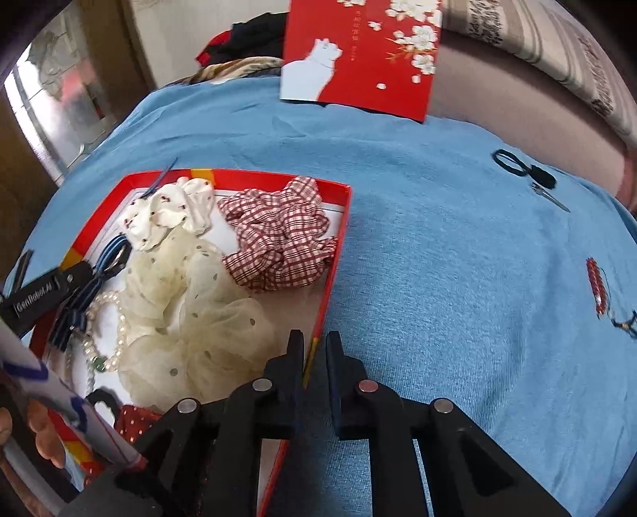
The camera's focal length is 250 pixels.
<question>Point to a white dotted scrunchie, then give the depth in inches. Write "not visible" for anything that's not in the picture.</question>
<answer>(167, 215), 6 inches</answer>
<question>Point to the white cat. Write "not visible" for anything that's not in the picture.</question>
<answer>(312, 74)</answer>
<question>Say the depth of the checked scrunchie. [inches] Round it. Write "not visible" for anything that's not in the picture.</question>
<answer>6 inches</answer>
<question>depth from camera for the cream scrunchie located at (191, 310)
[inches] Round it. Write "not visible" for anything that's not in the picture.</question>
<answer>5 inches</answer>
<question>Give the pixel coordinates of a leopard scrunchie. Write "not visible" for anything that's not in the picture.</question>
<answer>not visible</answer>
